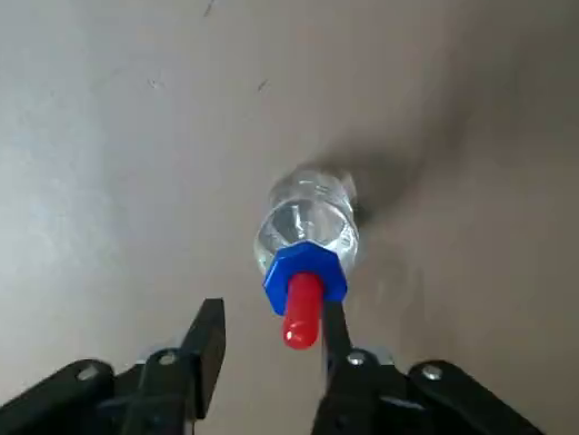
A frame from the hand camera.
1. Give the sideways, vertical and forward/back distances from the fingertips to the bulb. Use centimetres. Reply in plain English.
Move the gripper 1.0 cm to the right, 0.0 cm up and 0.9 cm forward.
